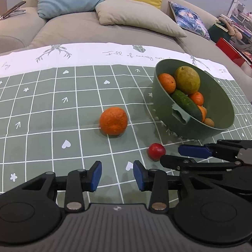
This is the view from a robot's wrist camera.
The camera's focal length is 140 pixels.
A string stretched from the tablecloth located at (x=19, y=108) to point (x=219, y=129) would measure 0.37 m.
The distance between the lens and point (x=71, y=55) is 0.36 m.
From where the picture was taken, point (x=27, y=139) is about 0.20 m away.
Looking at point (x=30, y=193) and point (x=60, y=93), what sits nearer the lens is point (x=30, y=193).
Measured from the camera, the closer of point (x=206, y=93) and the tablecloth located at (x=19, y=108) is the tablecloth located at (x=19, y=108).
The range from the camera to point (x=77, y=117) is 0.25 m.
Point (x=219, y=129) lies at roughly 0.20 m from the camera.
